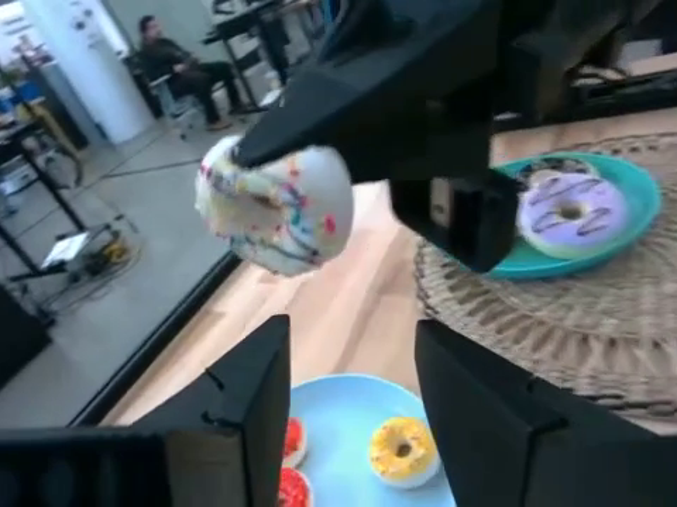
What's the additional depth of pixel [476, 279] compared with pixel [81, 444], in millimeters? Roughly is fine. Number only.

415

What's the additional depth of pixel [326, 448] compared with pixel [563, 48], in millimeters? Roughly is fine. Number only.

204

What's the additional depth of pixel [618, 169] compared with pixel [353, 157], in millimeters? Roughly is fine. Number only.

330

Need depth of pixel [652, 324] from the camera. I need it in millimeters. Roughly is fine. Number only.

351

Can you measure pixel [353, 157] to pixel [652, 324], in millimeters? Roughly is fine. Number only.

324

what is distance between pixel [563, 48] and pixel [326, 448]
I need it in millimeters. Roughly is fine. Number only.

310

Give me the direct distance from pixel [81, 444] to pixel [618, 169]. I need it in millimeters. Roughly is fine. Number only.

538

